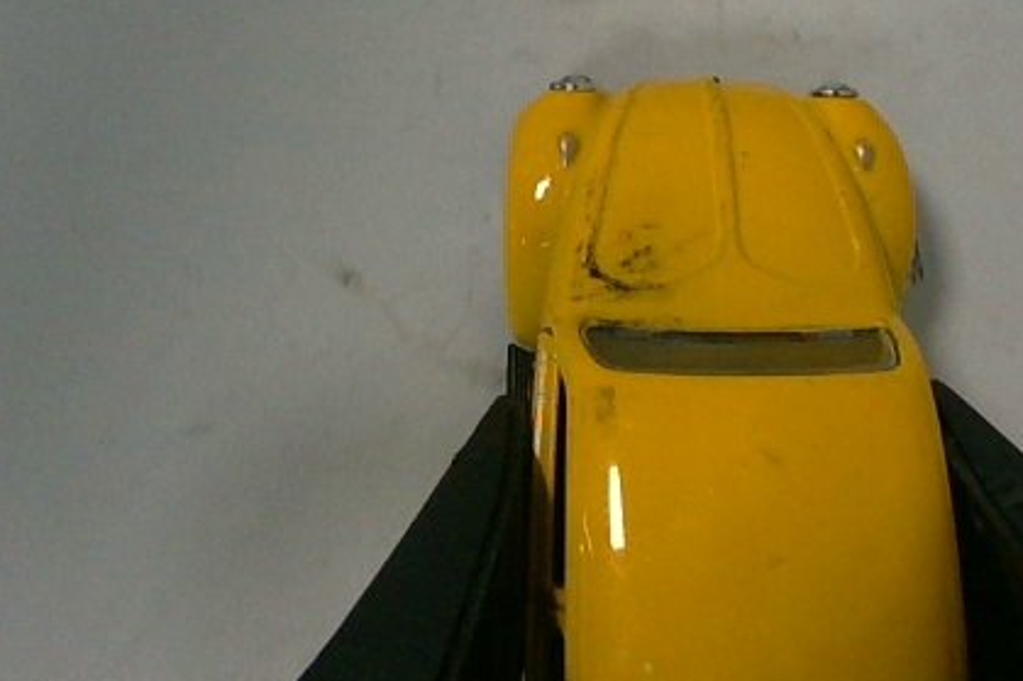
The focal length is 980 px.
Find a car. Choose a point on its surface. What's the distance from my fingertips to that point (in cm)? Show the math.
Where the fingertips would meet: pixel (673, 420), depth ≈ 10.0 cm
Car: pixel (745, 606), depth ≈ 7.6 cm
Forward = object depth - fingertip depth = 7.6 - 10.0 = -2.4 cm
Right of the fingertips ≈ 0.4 cm
Down from the fingertips ≈ 0.9 cm
Straight-line distance = √(forward² + right² + down²) = √((-2.4)² + 0.4² + 0.9²) = 2.6 cm
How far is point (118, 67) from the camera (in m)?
0.137
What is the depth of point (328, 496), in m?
0.117
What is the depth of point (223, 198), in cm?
13.1
